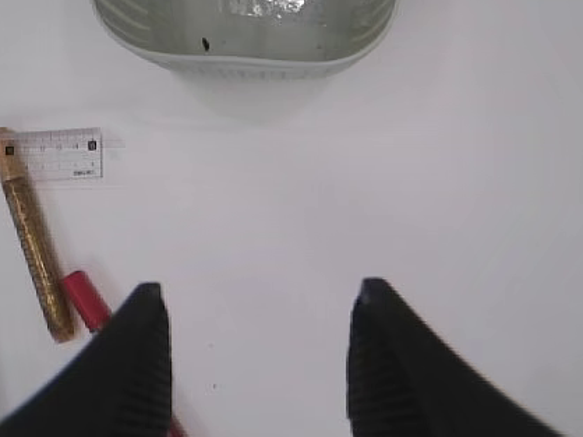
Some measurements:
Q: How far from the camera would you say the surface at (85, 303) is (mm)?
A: 397 millimetres
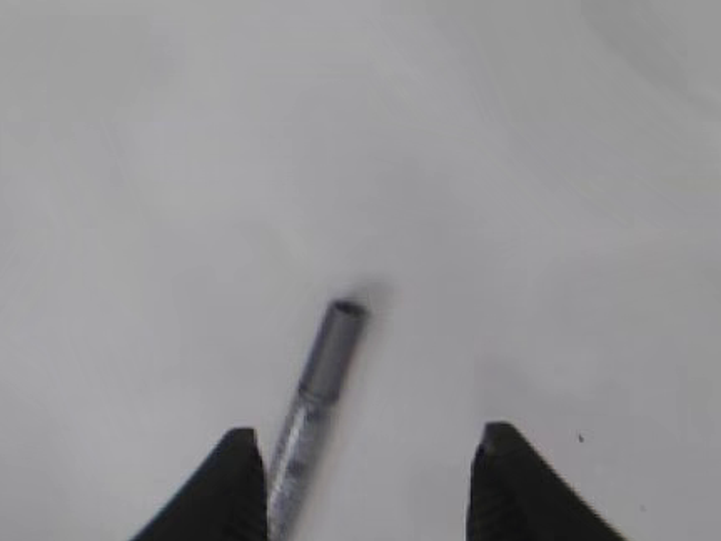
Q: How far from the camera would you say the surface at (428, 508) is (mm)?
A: 277 millimetres
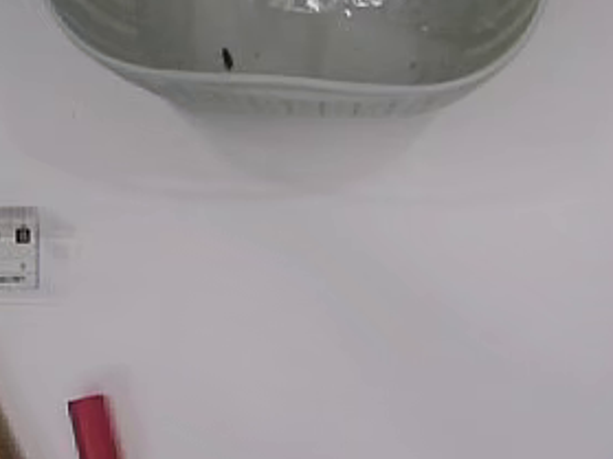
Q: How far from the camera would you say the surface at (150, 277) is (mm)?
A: 395 millimetres
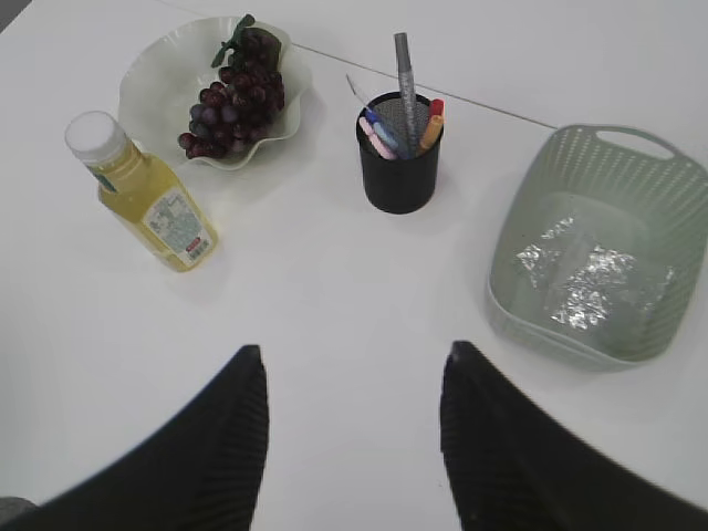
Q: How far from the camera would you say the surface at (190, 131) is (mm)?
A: 605 millimetres
